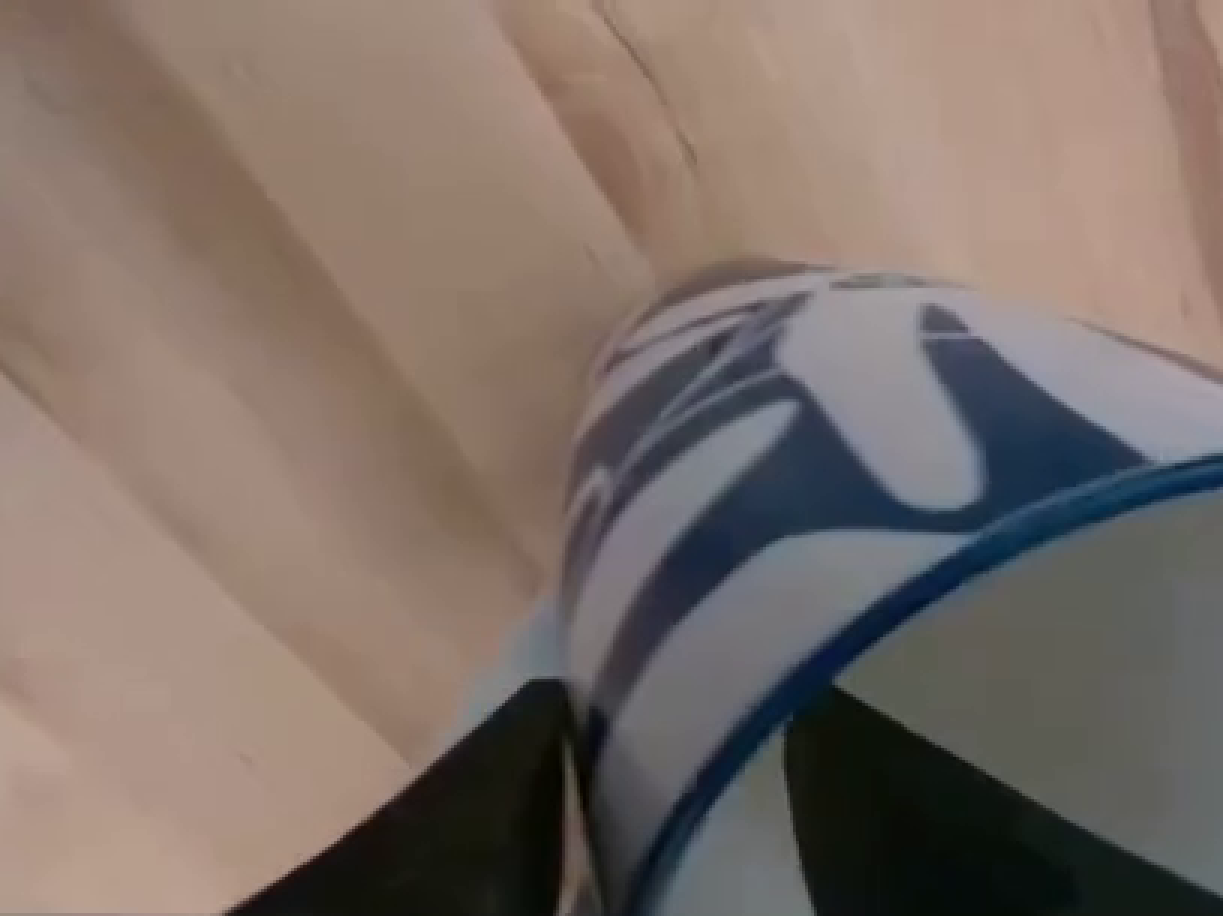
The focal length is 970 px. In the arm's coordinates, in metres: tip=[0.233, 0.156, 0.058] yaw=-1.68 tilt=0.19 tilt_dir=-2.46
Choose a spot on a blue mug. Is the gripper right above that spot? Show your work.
Blue mug: pixel (984, 536)
Where the gripper would land: (603, 471)
Error right in the picture: about 0.015 m
Error up in the picture: about 0.034 m (measured in the arm's xy plane; from this camera angle, the point appears below the landing spot)
Picture right, in the arm's axes = (cos(yaw), sin(yaw)) = (cos(-1.68), sin(-1.68)) = (-0.109, -0.994)
Picture up, in the arm's axes = (-sin(yaw), cos(yaw)) = (0.994, -0.109)
Move = error right * picture right + error up * picture up = 0.015 * (-0.109, -0.994) + 0.034 * (0.994, -0.109) = (0.032, -0.019) m
New position = tip + move = (0.233, 0.156) + (0.032, -0.019) = (0.265, 0.137) m
Length of the move = sqrt(0.032^2 + (-0.019)^2) = 0.037 m
Lined up (within 0.02 m)? 0.037 >= 0.02, so no
